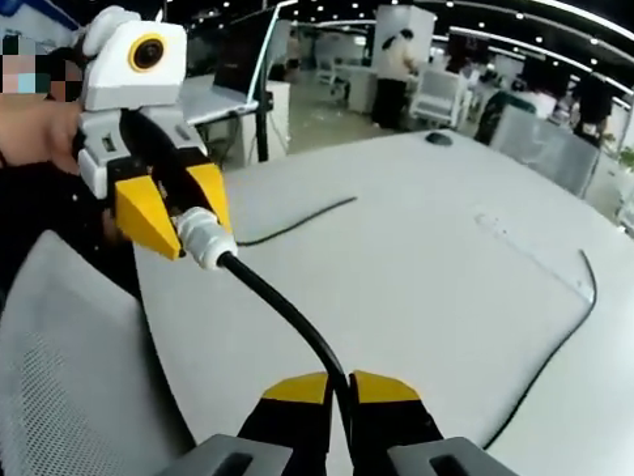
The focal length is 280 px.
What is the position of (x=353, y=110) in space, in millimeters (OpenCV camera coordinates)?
(527, -1894, 3780)

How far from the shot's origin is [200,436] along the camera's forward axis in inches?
7.66

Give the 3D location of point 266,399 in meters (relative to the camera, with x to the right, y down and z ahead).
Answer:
(-0.017, 0.053, 0.079)

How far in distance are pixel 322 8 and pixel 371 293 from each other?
6.36 meters

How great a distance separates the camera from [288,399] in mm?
79

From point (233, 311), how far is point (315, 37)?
566.6 cm

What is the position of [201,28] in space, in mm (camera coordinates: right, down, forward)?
(-2076, -3667, 3508)

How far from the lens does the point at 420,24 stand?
4040 mm

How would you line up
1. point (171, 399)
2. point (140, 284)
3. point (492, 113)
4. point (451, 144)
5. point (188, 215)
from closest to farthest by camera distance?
point (188, 215) < point (171, 399) < point (140, 284) < point (451, 144) < point (492, 113)

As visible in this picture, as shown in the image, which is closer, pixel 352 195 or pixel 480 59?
pixel 352 195

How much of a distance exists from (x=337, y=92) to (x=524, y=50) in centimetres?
406.7

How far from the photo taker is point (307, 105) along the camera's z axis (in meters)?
3.98

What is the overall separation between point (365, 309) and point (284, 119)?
75.18 inches

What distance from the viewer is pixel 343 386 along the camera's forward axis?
102mm

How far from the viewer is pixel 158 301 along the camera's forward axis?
12.50 inches

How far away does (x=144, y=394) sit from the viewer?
0.22 m

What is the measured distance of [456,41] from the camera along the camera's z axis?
7.957 ft

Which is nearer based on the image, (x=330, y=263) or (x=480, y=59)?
(x=330, y=263)

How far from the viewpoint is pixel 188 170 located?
0.472 feet

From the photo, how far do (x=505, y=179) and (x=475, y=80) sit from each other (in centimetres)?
306.0

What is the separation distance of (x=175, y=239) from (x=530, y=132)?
3.875ft

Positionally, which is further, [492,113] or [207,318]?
[492,113]

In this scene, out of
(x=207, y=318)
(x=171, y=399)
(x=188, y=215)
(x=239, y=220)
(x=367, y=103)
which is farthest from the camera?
(x=367, y=103)
